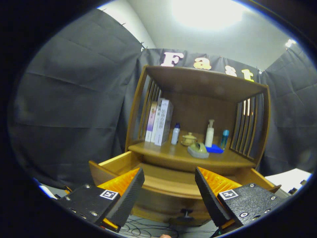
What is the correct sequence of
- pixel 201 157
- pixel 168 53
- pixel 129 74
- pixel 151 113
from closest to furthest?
pixel 201 157
pixel 151 113
pixel 129 74
pixel 168 53

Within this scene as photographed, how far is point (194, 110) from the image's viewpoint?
26.69 inches

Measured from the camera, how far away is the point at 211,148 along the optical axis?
1.578 feet

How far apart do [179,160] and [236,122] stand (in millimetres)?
494

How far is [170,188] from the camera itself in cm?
30.3

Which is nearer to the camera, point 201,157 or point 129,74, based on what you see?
point 201,157

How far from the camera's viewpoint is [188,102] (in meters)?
0.69

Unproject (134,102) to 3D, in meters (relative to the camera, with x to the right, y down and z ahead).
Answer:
(-0.092, -0.069, 0.399)

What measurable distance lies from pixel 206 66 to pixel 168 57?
0.54 m

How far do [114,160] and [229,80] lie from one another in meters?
0.54

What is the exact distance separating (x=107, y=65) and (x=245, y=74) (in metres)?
1.67

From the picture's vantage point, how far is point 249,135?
39.0 centimetres

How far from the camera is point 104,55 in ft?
2.56

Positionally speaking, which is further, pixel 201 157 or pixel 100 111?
pixel 100 111

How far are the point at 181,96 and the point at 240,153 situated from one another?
0.55m

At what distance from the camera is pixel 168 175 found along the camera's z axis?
408 millimetres

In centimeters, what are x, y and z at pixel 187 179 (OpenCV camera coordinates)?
(11.6, 29.1, 37.1)

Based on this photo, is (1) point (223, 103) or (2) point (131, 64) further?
(2) point (131, 64)

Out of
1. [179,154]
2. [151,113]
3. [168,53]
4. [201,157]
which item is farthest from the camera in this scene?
[168,53]

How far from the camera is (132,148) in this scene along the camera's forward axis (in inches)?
15.87

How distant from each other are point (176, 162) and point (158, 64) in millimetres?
1394

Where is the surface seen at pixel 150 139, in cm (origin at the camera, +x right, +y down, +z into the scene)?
(-4.2, 11.9, 55.8)

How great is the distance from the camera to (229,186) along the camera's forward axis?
0.228 ft
